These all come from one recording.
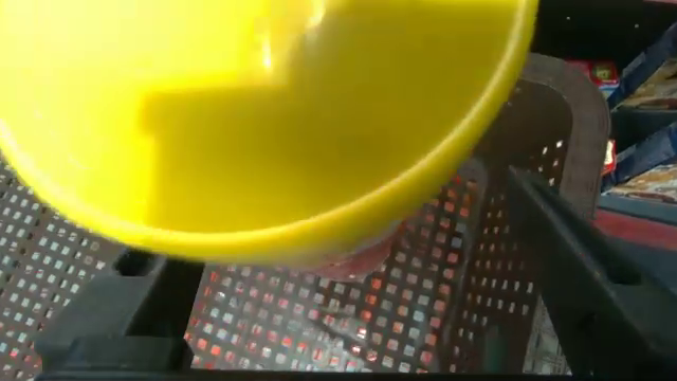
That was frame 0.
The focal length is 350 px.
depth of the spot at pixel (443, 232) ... 242mm
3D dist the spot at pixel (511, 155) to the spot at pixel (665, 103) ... 477mm
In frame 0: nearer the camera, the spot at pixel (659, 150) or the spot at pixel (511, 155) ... the spot at pixel (511, 155)
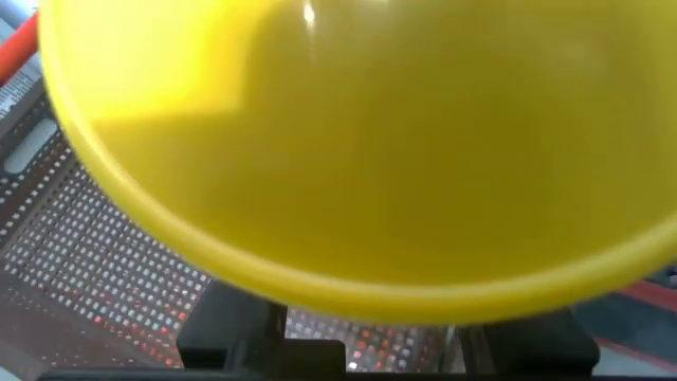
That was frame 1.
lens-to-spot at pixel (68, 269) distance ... 386mm
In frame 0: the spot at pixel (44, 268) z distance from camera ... 256mm
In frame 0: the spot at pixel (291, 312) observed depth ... 240mm
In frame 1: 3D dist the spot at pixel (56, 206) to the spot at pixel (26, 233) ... 42mm
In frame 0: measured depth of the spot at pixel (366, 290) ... 239mm
